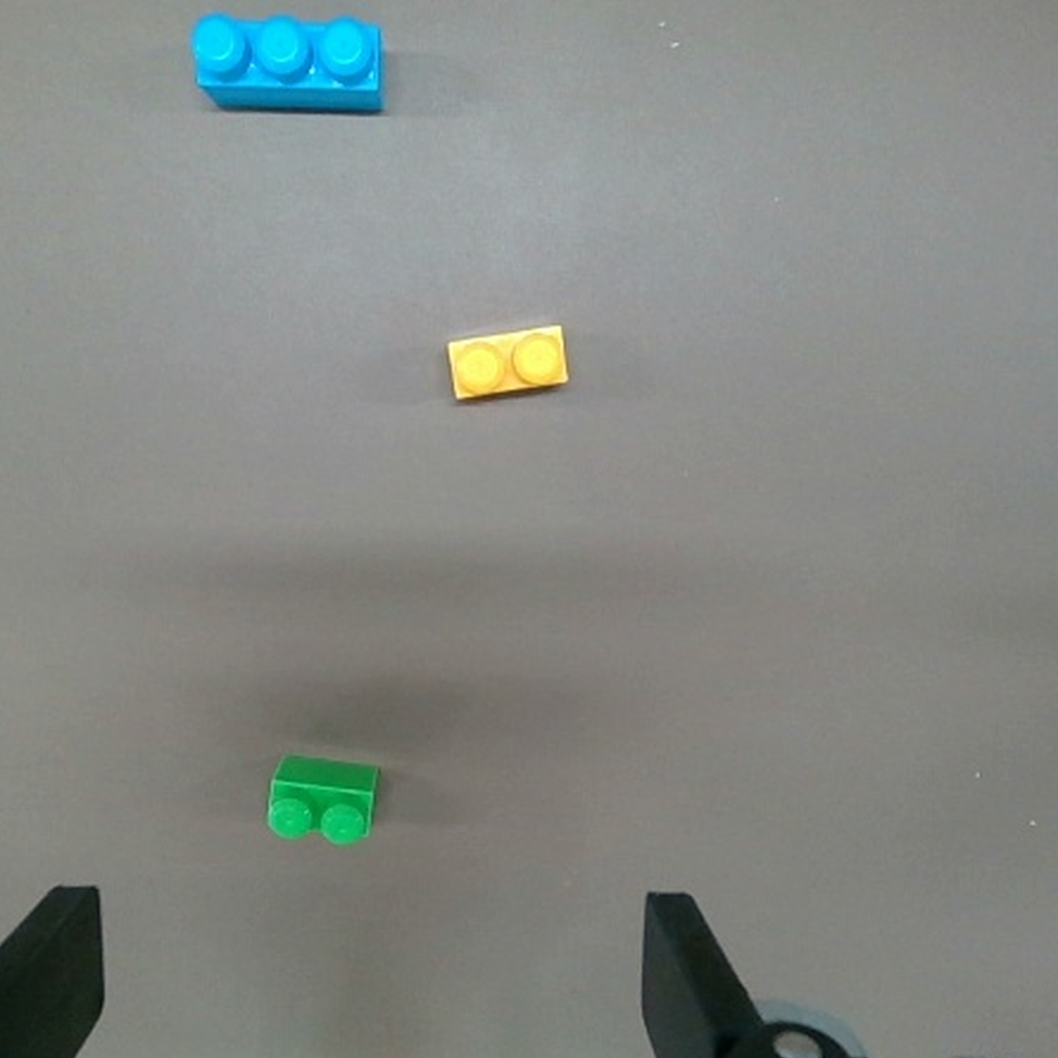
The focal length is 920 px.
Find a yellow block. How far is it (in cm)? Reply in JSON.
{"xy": [509, 362], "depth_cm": 51.2}
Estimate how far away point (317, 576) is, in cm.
54.9
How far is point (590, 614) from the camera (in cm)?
55.5
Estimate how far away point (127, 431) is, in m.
0.531
